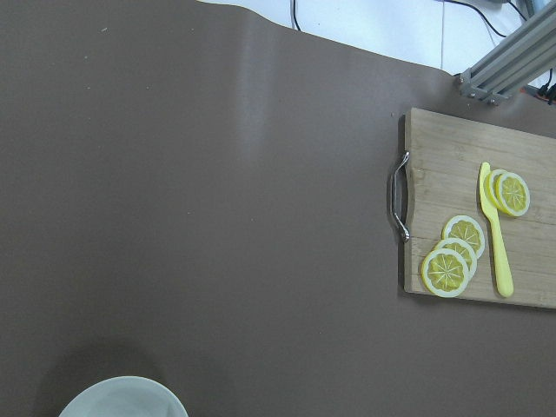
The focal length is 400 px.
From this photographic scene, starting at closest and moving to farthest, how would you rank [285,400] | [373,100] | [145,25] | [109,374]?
[109,374] < [285,400] < [145,25] < [373,100]

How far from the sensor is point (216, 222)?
45.2cm

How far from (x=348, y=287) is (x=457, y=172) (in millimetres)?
212

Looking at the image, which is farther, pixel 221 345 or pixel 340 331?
pixel 340 331

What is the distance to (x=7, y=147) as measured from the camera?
0.419 metres

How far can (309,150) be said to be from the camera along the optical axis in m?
0.501

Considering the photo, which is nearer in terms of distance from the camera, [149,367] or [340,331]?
[149,367]

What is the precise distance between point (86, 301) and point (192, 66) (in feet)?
0.963

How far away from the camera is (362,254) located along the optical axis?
48.3 cm

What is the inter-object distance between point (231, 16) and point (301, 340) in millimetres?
409

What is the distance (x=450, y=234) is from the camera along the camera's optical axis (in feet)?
1.618

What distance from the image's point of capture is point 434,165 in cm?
51.9

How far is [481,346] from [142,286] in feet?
1.328

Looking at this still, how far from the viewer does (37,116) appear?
43.3 cm

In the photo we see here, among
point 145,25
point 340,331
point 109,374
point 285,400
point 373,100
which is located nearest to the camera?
point 109,374

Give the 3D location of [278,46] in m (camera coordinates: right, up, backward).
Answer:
(0.000, 0.214, -0.527)

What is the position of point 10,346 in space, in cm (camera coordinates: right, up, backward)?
(-25.1, -12.7, -37.7)

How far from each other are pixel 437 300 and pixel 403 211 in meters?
0.115

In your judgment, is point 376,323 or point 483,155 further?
point 483,155

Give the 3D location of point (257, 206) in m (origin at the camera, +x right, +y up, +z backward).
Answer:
(-0.024, 0.005, -0.467)

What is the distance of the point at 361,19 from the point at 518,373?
596 mm

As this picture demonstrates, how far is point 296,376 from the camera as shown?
1.417ft

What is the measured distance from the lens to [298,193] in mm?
483
